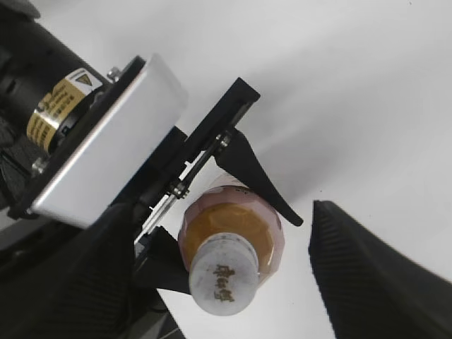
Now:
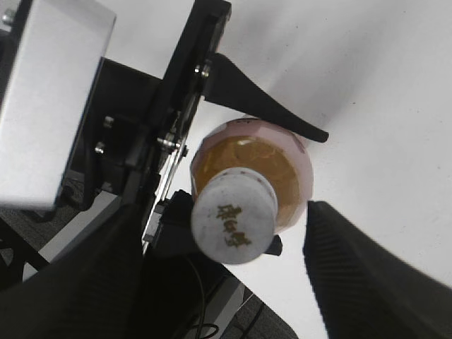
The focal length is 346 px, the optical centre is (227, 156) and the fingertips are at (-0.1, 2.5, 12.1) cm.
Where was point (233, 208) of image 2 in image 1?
[228, 270]
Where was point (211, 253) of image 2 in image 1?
[200, 300]
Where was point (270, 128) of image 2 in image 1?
[261, 203]
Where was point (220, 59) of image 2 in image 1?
[240, 136]
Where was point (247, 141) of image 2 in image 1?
[243, 211]
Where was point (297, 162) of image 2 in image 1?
[276, 238]
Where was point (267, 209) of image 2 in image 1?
[253, 277]
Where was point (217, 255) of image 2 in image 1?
[204, 303]
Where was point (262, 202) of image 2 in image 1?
[251, 270]
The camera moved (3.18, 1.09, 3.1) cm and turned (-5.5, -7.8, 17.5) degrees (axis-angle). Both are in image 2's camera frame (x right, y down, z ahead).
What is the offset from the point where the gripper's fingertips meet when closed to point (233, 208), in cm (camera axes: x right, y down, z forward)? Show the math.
Same point in image 1: (228, 270)
Lens distortion: small
Without the rotation = (228, 270) rotated by (5.5, 7.8, -17.5) degrees = (303, 224)
Parallax in x = 303 - 233 = 70 px
Pixels from centre = 303 - 227 = 76 px
Depth = (focal length * move right - pixels from centre * move ahead) / parallax = (346 * 3.18 - 76 * 3.1) / 70 = (1100.28 - 235.6) / 70 = 864.68 / 70 = 12.4 cm
Right of the camera = (x - centre x) * depth / focal length = (233 - 227) * 12.4 / 346 = 0.2 cm
Down from the camera = (y - centre y) * depth / focal length = (208 - 156) * 12.4 / 346 = 1.9 cm
From the fingertips = (right, down, depth) - fingertips = (0.2, 1.9, 12.4) - (-0.1, 2.5, 12.1) = (0.3, -0.6, 0.3) cm
Between the fingers? yes
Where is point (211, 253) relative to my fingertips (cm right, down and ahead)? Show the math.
Same point in image 1: (200, 300)
Lens distortion: small
Without the rotation = (200, 300) rotated by (5.5, 7.8, -17.5) degrees = (285, 258)
Parallax in x = 285 - 211 = 74 px
Pixels from centre = 285 - 227 = 58 px
Depth = (focal length * move right - pixels from centre * move ahead) / parallax = (346 * 3.18 - 58 * 3.1) / 74 = (1100.28 - 179.8) / 74 = 920.48 / 74 = 12.4 cm
Right of the camera = (x - centre x) * depth / focal length = (211 - 227) * 12.4 / 346 = -0.6 cm
Down from the camera = (y - centre y) * depth / focal length = (253 - 156) * 12.4 / 346 = 3.5 cm
From the fingertips = (right, down, depth) - fingertips = (-0.6, 3.5, 12.4) - (-0.1, 2.5, 12.1) = (-0.5, 1.0, 0.3) cm
Between the fingers? yes
